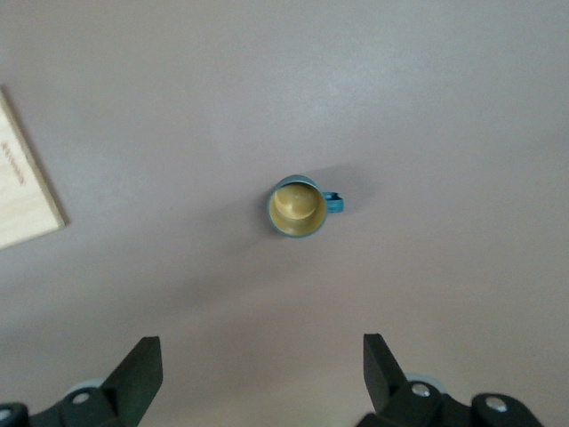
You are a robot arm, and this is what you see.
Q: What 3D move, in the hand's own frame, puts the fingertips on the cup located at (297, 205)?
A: right by 1.3 inches; up by 1.1 inches; forward by 16.2 inches
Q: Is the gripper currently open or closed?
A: Open
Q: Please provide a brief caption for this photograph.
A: Overhead view of a mug between gripper fingers
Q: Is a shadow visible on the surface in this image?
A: Yes
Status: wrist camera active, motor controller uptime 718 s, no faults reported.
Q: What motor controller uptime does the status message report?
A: 718 s
